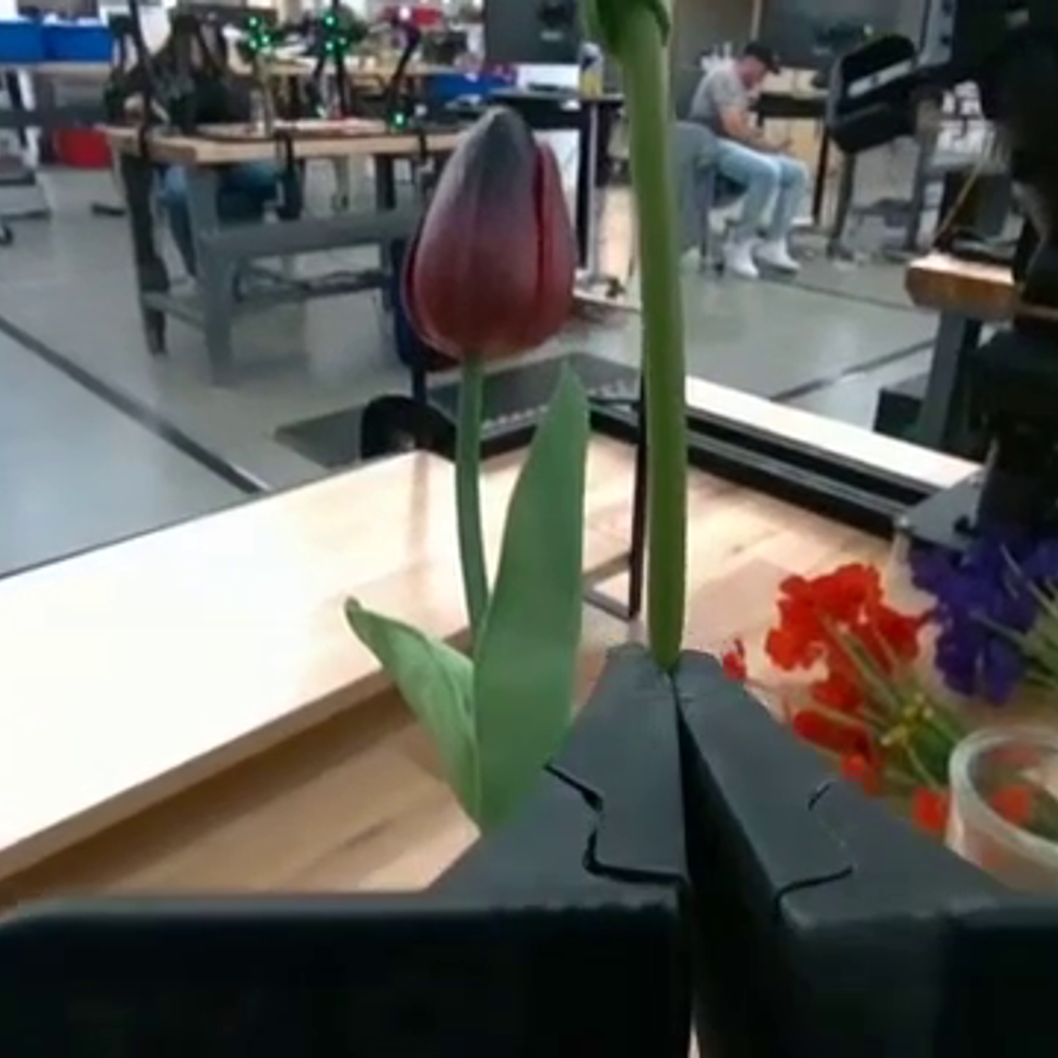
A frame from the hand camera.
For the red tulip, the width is 1.2 inches.
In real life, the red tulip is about 1.8 inches long.
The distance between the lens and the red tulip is 7.1 inches.
